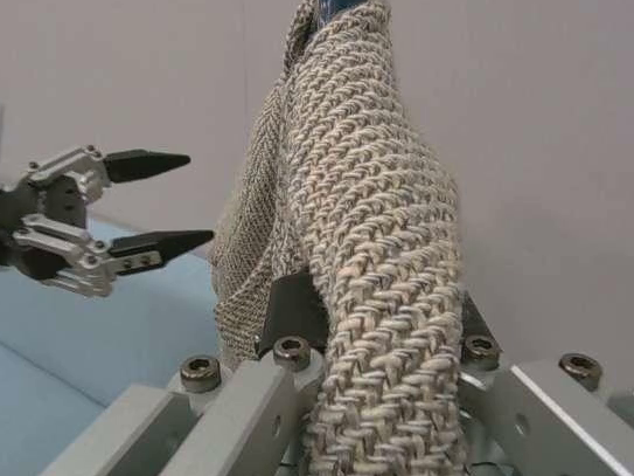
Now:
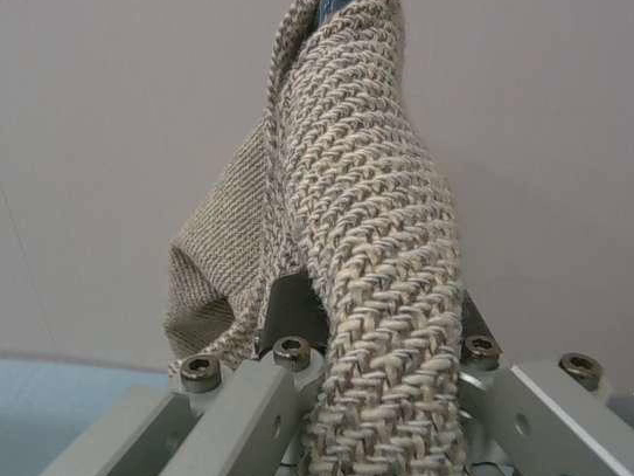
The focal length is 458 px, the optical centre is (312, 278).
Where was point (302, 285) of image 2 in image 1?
moved
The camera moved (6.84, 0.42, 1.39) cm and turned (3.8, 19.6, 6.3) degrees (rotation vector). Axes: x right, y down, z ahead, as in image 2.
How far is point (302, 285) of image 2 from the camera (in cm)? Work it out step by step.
Match in image 1: it moved, so can't triangulate
Depth ≈ 15.6 cm
